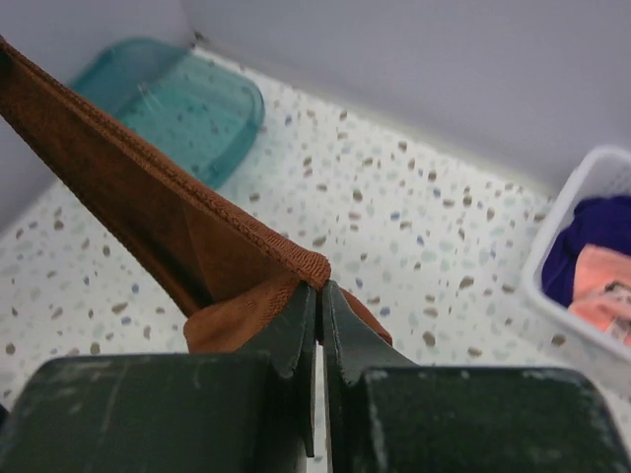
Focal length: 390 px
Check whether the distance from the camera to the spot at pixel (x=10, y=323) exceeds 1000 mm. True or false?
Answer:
False.
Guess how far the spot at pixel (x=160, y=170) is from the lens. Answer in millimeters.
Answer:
180
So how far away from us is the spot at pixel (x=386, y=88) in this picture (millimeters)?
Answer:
673
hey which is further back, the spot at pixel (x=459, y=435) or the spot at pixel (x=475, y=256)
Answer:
spot at pixel (x=475, y=256)
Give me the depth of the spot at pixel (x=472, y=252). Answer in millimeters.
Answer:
589
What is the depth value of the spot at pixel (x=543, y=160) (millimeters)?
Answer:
607
